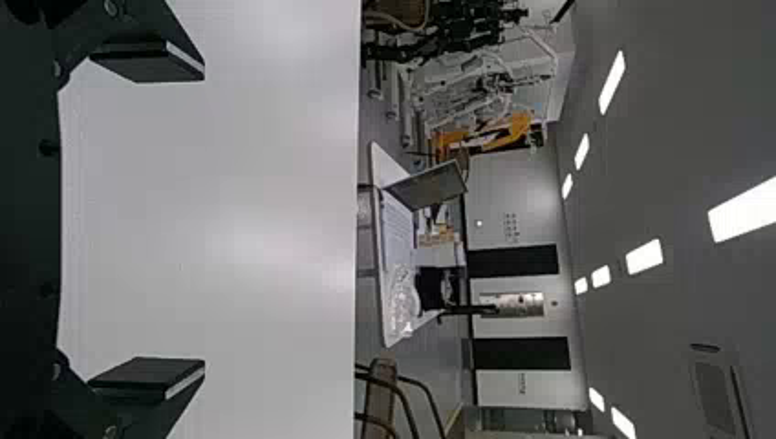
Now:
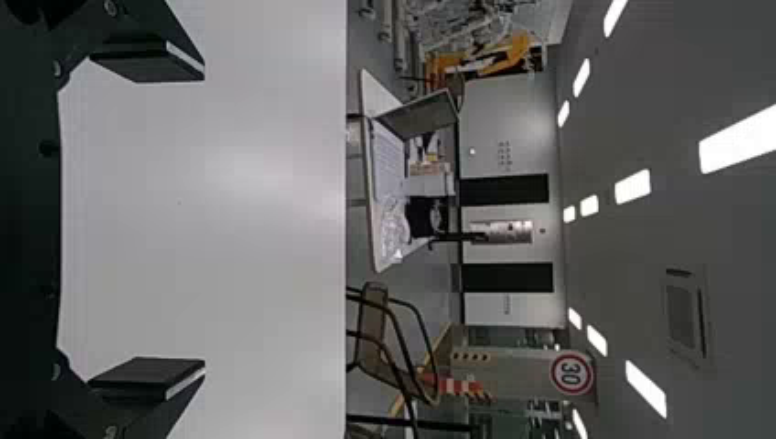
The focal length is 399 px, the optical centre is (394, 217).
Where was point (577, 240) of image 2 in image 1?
[591, 313]
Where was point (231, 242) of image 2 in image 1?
[234, 312]
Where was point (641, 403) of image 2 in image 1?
out of view
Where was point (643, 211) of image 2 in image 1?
[658, 282]
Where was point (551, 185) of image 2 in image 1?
[560, 256]
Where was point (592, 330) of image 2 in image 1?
[616, 412]
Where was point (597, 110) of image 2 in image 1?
[601, 182]
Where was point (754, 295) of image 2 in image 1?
out of view
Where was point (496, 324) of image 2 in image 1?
[511, 406]
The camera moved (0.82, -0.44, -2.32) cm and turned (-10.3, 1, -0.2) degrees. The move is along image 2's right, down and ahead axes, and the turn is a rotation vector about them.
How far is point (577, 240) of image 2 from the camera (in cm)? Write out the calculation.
Match in image 1: (591, 313)
Lens distortion: small
With the camera's turn undone = (591, 313) rotated by (10.3, -1, 0.2) degrees = (577, 240)
Parallax in x = 577 − 577 = 0 px, too small to triangulate
Estimated depth ≈ 825.9 cm
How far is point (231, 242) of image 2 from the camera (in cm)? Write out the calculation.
Match in image 1: (234, 312)
Lens distortion: small
With the camera's turn undone = (234, 312) rotated by (10.3, -1, 0.2) degrees = (230, 238)
Parallax in y = 238 − 242 = -4 px, too small to triangulate
Estimated depth ≈ 38.9 cm
